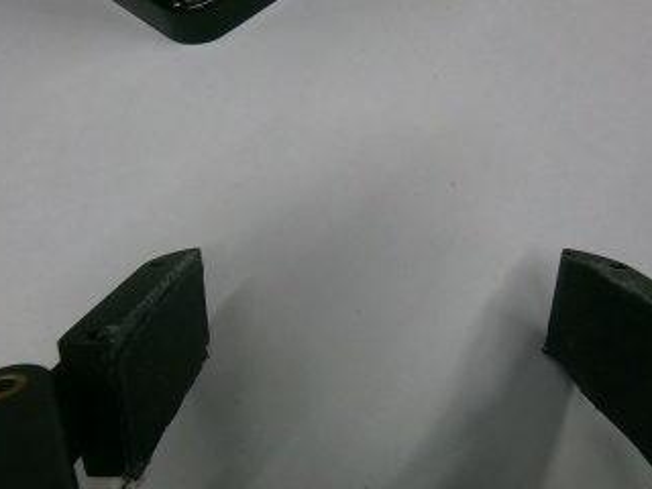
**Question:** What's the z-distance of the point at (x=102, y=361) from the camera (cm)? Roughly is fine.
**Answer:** Approx. 6 cm

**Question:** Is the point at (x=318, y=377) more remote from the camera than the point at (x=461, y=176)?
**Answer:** No

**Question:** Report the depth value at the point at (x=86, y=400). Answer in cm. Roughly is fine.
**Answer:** Approx. 6 cm

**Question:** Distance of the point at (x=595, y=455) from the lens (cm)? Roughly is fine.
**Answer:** Approx. 10 cm

